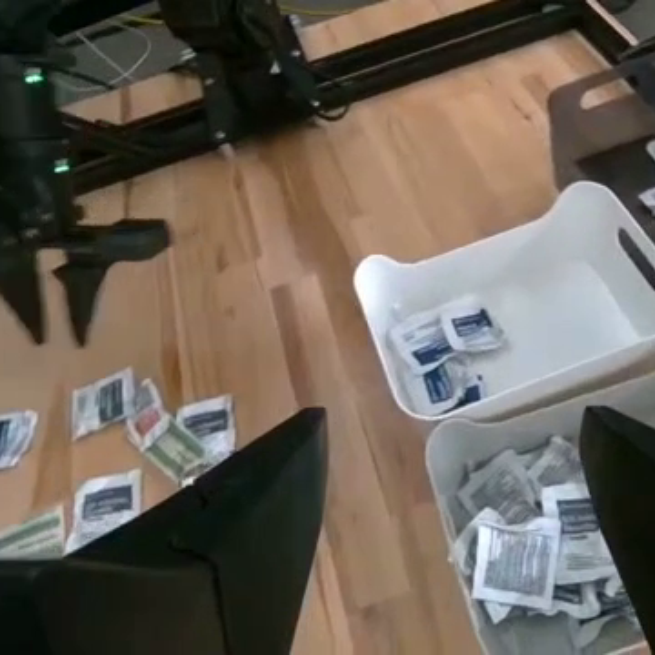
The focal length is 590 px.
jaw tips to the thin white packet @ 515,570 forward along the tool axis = 6 inches
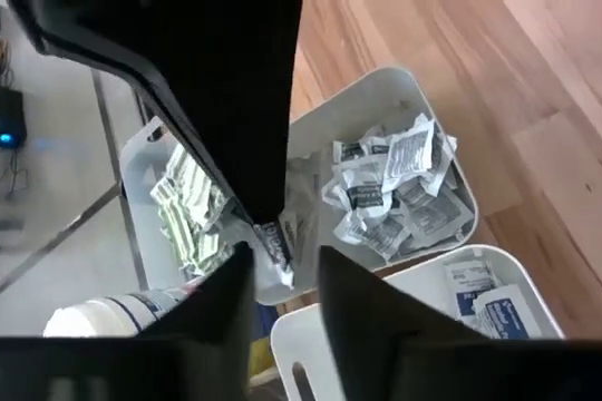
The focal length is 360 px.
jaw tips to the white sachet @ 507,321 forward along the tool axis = 5 inches
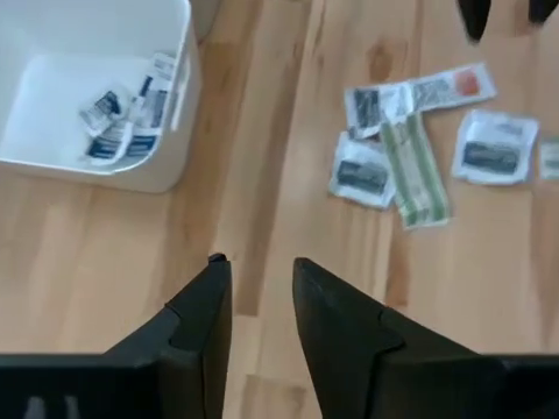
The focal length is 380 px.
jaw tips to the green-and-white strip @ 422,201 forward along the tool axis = 7 inches
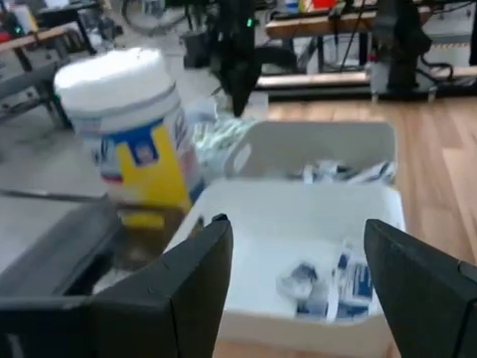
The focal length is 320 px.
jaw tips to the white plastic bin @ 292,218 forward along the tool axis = 9 inches
